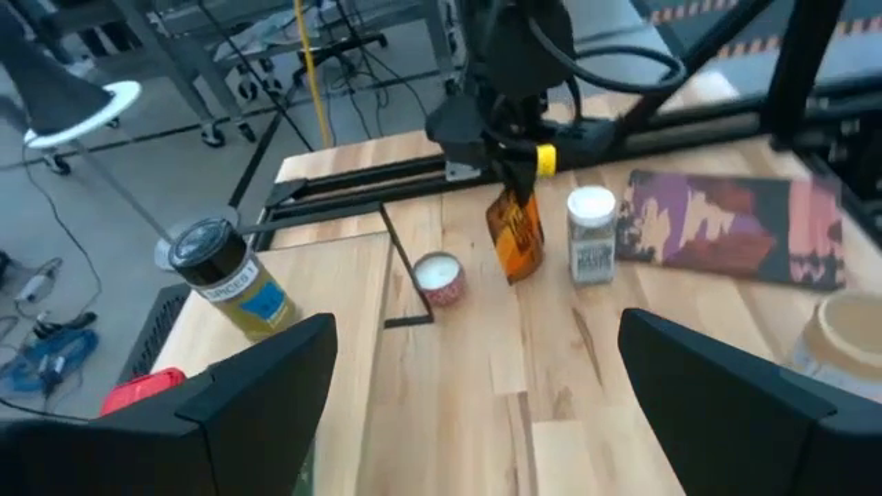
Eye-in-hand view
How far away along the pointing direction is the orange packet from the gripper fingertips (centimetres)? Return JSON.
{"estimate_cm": 37.0}
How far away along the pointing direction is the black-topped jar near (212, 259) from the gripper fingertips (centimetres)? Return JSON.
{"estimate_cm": 16.6}
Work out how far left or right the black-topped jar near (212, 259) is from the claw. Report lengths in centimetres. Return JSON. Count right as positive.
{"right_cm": -15.7}
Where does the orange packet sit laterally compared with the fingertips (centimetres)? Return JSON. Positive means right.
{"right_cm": 6.3}
